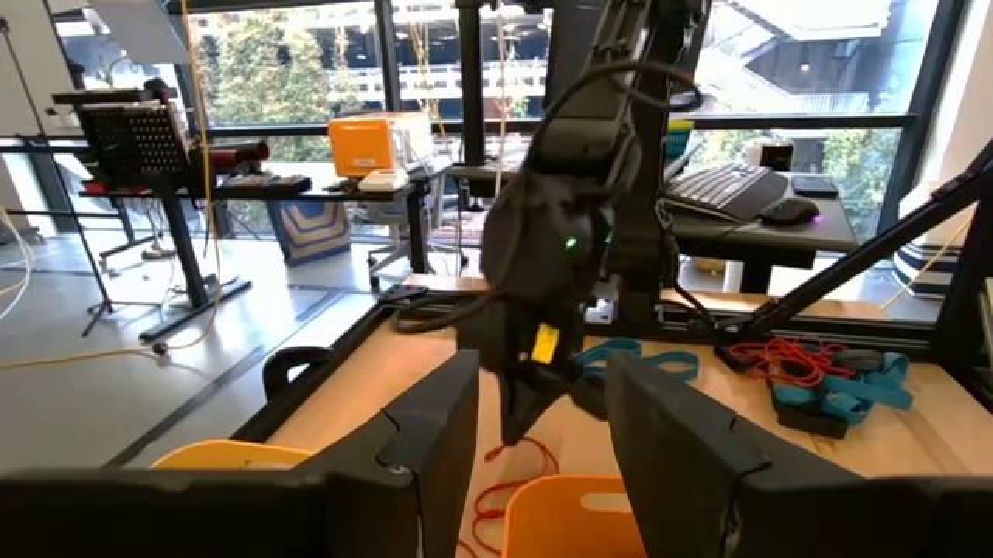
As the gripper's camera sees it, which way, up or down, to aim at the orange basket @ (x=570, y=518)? Down, in the camera frame.
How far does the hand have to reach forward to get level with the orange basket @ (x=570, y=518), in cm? 16.4cm along the approach axis.
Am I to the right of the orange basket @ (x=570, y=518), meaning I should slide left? no
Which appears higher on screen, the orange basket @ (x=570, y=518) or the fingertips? In the image, the fingertips appear higher than the orange basket @ (x=570, y=518).
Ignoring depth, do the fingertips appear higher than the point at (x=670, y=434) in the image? Yes.
